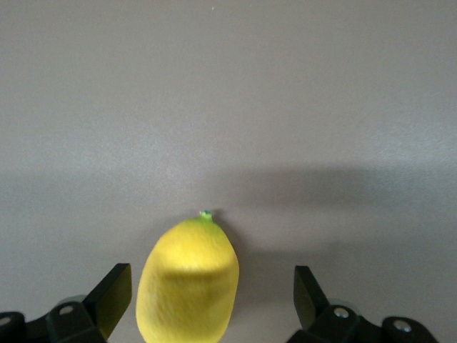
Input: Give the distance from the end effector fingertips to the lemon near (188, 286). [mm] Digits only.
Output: 15
